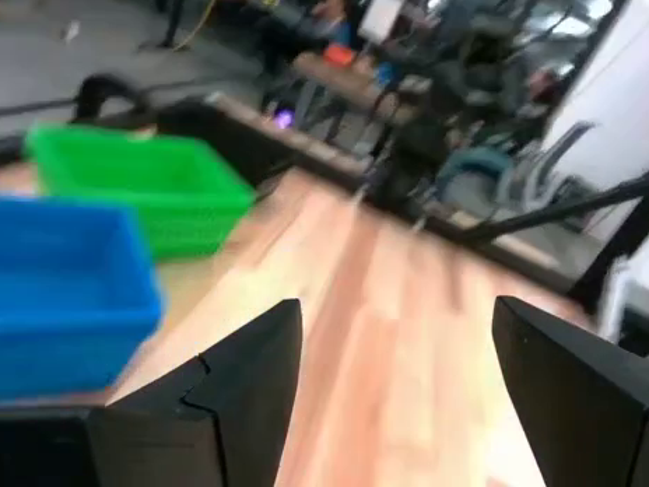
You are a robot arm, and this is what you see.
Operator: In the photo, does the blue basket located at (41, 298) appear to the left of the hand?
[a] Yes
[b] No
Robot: a
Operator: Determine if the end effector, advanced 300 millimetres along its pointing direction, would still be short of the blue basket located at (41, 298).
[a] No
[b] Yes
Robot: a
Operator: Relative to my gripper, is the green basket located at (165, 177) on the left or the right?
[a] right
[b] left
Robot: b
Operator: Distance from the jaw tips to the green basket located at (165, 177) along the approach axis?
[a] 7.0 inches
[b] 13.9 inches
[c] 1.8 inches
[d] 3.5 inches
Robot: b
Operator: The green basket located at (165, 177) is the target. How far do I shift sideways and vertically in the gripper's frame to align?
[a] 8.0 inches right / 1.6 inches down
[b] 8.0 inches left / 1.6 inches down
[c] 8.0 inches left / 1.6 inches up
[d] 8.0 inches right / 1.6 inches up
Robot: b
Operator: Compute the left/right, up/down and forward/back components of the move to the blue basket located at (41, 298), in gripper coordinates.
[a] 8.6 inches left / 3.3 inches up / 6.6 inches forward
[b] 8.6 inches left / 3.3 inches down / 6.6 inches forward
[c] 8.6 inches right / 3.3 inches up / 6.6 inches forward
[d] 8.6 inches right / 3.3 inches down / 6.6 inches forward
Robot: b
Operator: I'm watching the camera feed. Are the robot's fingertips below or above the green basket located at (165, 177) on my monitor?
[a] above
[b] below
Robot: b
